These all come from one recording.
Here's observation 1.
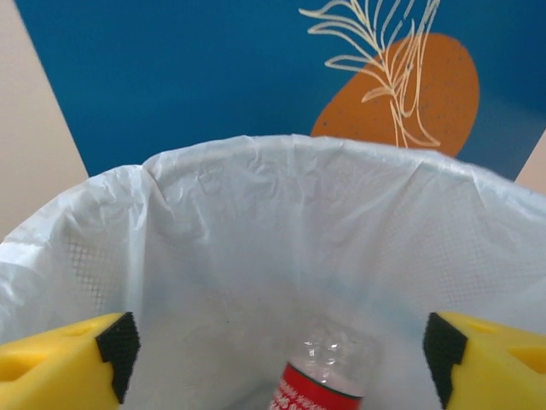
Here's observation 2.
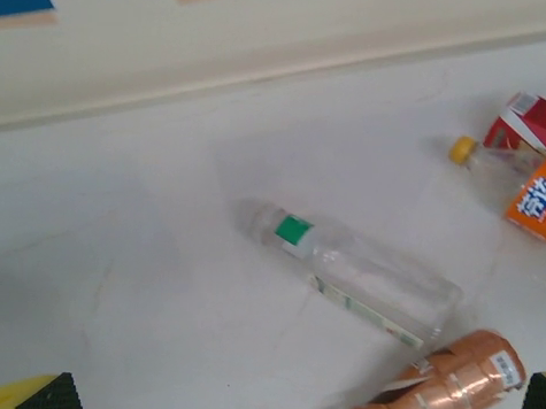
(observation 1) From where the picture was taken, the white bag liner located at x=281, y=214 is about 203mm away.
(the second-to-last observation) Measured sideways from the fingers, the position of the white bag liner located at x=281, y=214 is 3mm right.
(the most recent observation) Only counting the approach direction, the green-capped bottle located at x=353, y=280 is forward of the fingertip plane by 262mm.
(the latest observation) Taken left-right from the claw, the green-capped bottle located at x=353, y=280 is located 51mm right.
